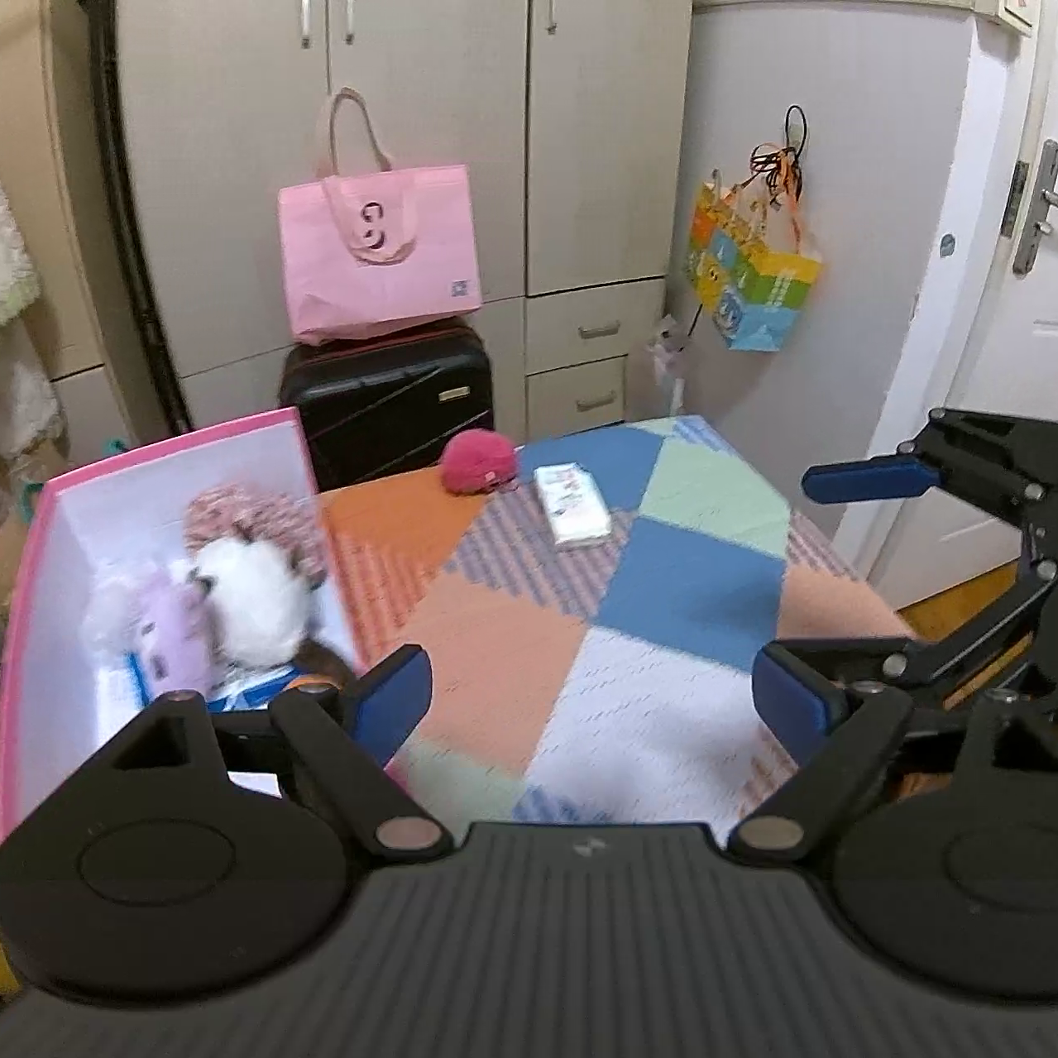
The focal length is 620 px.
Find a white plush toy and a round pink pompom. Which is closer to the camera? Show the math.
White plush toy: pixel (256, 588), depth ≈ 31.5 cm
Round pink pompom: pixel (479, 463), depth ≈ 48.5 cm
Depths: 31.5 < 48.5
Closer to the camera: white plush toy
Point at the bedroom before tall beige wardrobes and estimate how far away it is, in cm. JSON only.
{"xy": [429, 140], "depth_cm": 90.7}
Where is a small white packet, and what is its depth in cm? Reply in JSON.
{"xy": [574, 505], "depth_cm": 47.1}
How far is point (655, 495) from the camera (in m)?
0.520
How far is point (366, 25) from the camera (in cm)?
71.8
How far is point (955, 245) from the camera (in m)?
0.697
